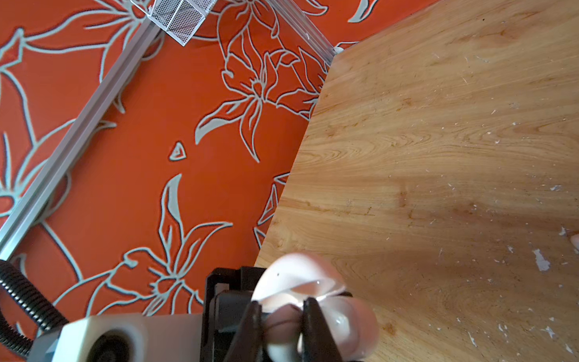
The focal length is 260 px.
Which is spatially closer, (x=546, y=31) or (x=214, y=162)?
(x=546, y=31)

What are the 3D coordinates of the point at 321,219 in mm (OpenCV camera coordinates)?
(64, 69, 534)

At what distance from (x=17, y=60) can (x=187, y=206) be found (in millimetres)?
369

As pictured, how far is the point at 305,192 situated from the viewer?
0.617 metres

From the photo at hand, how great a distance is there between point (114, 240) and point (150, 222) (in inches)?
2.62

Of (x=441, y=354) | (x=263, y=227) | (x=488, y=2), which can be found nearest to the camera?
(x=441, y=354)

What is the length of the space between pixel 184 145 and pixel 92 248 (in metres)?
0.248

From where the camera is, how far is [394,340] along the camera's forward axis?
340mm

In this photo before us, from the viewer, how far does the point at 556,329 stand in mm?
246

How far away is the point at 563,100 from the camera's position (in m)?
0.313

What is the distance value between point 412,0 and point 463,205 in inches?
19.81

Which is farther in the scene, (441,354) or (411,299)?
(411,299)

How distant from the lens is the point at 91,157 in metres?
0.481

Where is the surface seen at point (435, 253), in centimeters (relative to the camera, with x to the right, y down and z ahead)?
(18.5, 8.4, 34.8)

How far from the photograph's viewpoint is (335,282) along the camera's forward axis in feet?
0.422

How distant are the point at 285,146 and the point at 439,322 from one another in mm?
533

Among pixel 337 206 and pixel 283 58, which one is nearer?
pixel 337 206

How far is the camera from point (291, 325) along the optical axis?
0.090 m

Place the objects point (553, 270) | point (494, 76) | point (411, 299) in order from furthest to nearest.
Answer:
point (494, 76), point (411, 299), point (553, 270)

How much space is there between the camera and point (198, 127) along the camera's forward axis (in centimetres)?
60.3

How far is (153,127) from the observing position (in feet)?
1.793

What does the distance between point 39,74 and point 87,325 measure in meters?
0.525

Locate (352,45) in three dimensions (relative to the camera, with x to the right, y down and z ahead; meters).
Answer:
(0.193, -0.389, 0.790)
